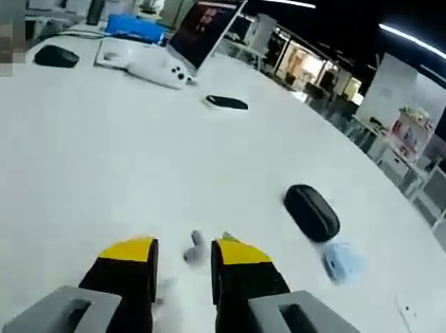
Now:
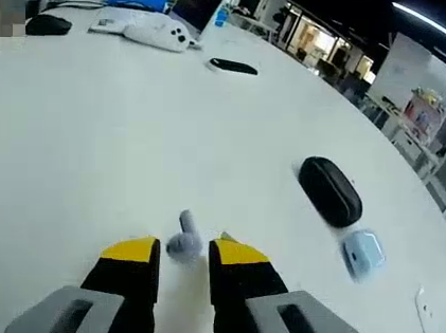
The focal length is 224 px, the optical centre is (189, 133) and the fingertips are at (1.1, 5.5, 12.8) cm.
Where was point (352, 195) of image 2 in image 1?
[330, 214]
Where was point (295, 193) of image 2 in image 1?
[280, 216]
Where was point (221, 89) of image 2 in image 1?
[215, 123]
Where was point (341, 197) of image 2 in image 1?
[321, 217]
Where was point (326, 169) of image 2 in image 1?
[308, 195]
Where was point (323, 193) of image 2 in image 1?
[305, 215]
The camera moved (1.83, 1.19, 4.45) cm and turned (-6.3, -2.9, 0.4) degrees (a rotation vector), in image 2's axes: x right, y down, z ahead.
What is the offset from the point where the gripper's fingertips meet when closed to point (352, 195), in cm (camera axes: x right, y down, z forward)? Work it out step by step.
In image 1: (330, 214)
Lens distortion: too large to triangulate
Depth by eye ~ 18.0 cm
Right of the camera ~ 16.9 cm
Down from the camera ~ 6.4 cm
From the fingertips = (right, down, depth) - fingertips = (16.9, 6.4, 18.0) - (1.1, 5.5, 12.8) = (15.8, 0.9, 5.2) cm
Between the fingers? no
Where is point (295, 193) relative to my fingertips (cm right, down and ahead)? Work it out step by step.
In image 1: (280, 216)
Lens distortion: too large to triangulate
Depth by eye ~ 19.7 cm
Right of the camera ~ 10.4 cm
Down from the camera ~ 5.9 cm
From the fingertips = (right, down, depth) - fingertips = (10.4, 5.9, 19.7) - (1.1, 5.5, 12.8) = (9.3, 0.4, 6.9) cm
Between the fingers? no
